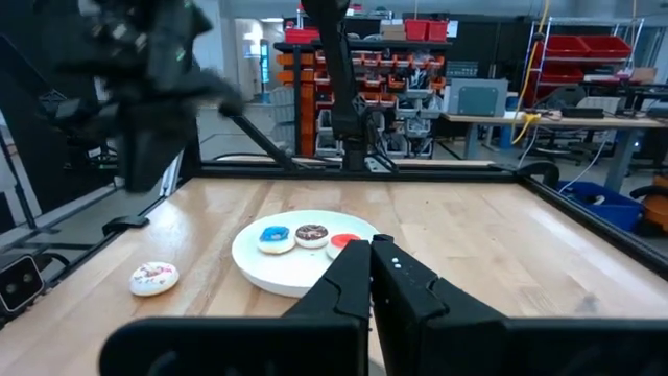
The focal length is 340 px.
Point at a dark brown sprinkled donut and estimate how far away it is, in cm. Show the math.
Position in the image: (311, 231)
Edges: (295, 232), (328, 232)
Size in pixels = 328 - 295 = 33 px
Actual size ~ 4.6 cm
Depth = focal length * actual size / size in pixels = 340 * 4.6 / 33 = 47.4 cm
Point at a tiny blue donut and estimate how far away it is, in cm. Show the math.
Position in the image: (275, 234)
Edges: (261, 233), (288, 233)
Size in pixels = 288 - 261 = 27 px
Actual size ~ 3.7 cm
Depth = focal length * actual size / size in pixels = 340 * 3.7 / 27 = 46.6 cm
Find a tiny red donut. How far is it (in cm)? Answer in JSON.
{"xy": [337, 238], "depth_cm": 45.0}
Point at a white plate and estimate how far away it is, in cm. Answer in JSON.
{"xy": [286, 273], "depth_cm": 39.6}
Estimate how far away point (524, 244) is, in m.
0.480
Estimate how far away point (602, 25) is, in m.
3.504
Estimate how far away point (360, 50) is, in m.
2.032
